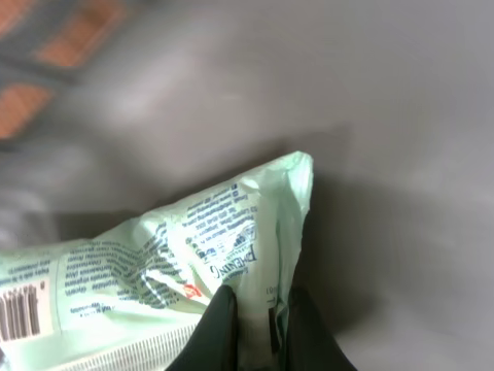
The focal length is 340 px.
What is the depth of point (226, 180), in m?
0.10
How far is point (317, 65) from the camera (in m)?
0.10
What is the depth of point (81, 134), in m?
0.12
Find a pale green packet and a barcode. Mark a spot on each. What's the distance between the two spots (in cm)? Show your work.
Pale green packet: pixel (97, 302), depth ≈ 10.5 cm
Barcode: pixel (14, 307), depth ≈ 10.9 cm
Difference across the image ≈ 2.9 cm
Depth difference = 10.9 - 10.5 = 0.4 cm
Total distance = sqrt(difference across the image^2 + depth difference^2) = sqrt(2.9^2 + 0.4^2) = 2.9 cm
